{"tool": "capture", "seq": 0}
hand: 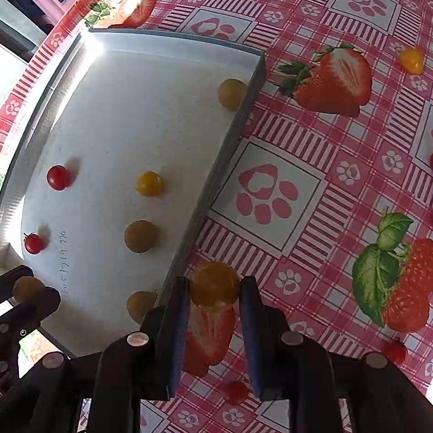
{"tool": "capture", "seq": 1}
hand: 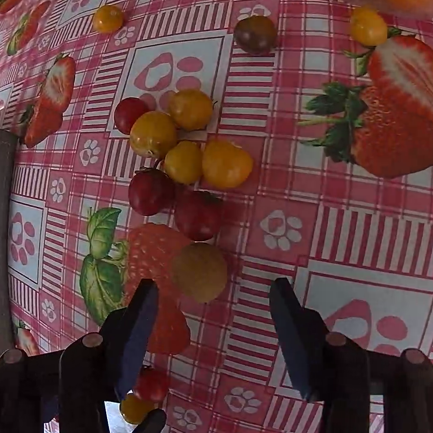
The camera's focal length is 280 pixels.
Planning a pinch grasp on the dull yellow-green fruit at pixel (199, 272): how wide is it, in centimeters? 2.5 cm
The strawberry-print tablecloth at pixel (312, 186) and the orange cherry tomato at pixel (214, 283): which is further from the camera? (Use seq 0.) the strawberry-print tablecloth
